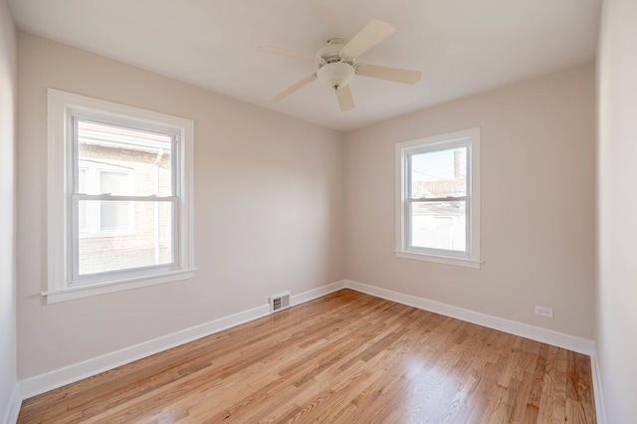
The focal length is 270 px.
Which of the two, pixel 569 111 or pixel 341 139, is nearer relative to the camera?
pixel 569 111

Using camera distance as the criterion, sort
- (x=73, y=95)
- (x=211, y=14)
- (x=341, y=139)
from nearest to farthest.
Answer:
(x=211, y=14), (x=73, y=95), (x=341, y=139)

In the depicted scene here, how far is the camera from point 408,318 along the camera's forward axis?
10.6 ft

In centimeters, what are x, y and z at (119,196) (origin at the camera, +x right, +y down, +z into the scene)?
(-176, -14, 235)

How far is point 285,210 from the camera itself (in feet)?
11.9

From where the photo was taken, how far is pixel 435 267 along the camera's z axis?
134 inches

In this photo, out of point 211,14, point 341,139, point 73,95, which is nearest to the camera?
point 211,14

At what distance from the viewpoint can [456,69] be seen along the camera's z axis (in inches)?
95.5

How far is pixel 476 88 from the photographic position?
111 inches

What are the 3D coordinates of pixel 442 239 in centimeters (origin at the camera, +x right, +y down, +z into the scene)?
(159, 35, 342)

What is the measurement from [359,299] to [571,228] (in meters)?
2.53

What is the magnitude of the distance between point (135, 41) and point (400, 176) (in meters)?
3.16

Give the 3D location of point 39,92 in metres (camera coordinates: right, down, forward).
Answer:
(-2.05, -0.88, 1.95)

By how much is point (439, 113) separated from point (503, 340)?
2.60m

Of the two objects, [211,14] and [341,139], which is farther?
[341,139]

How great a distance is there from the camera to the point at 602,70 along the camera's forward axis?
67.7 inches

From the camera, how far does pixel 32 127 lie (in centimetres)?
192

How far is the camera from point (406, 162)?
3744mm

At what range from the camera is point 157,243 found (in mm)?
2611

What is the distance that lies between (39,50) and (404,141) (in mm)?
3658

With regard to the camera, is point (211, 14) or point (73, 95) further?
point (73, 95)

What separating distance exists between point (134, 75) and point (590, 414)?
426 centimetres

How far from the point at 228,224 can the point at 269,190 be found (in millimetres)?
701
